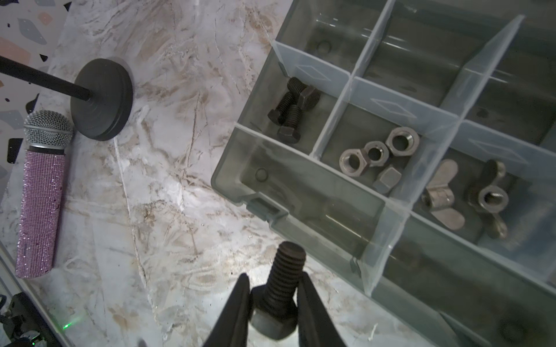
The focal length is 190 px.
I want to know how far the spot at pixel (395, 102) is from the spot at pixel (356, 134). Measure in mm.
~50 millimetres

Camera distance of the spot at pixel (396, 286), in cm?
~17.6 centimetres

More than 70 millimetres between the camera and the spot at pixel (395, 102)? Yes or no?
yes

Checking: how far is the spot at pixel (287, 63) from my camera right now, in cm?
~18.3 centimetres

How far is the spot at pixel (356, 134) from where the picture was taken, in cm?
~19.1 centimetres

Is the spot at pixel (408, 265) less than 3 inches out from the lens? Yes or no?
no

